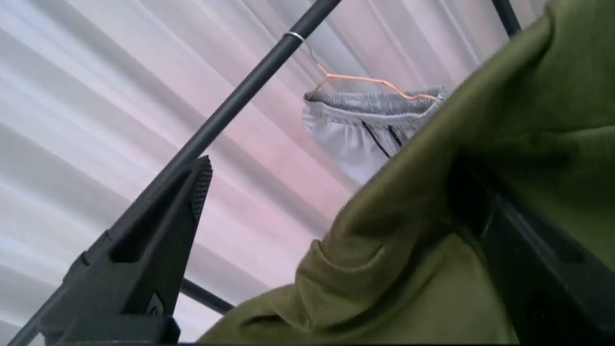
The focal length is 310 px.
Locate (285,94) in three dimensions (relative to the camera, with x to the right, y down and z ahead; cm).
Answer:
(-7.1, -28.2, 109.6)

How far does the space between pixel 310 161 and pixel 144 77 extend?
636 millimetres

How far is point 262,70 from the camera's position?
16.22 inches

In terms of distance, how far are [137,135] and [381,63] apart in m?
0.891

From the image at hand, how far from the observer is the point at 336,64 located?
3.562 feet

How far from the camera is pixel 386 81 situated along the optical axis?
122.9cm

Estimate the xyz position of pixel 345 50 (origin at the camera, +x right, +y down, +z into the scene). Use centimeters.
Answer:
(13.6, -42.9, 107.0)

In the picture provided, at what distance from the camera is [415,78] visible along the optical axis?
1.288m

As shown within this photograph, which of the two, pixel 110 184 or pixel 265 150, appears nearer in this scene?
pixel 110 184

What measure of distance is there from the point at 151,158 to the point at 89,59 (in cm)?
31.0

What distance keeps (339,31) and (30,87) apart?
91.5 centimetres

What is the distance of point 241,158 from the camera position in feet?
3.645

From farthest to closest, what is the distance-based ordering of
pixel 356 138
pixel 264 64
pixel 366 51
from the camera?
pixel 366 51 → pixel 356 138 → pixel 264 64

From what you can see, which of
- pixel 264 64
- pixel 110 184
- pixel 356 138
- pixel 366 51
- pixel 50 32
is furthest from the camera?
pixel 366 51

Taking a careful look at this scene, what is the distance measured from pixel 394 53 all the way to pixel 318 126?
82.3 centimetres

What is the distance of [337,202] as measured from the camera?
1.324 m

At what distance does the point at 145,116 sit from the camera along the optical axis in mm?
913

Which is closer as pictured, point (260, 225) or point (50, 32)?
point (50, 32)

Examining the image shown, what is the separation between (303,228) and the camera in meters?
1.329

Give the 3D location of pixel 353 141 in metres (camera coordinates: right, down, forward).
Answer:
(0.081, -0.057, 0.534)

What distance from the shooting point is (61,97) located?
816 millimetres

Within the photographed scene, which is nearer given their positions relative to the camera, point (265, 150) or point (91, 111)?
point (91, 111)

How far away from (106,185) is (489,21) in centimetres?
159.0
